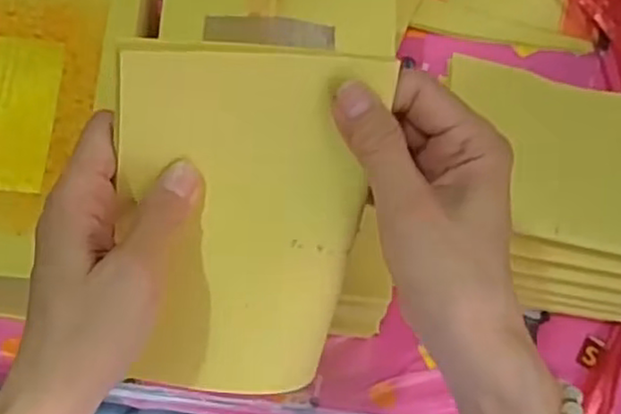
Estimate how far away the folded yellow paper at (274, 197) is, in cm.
30.5
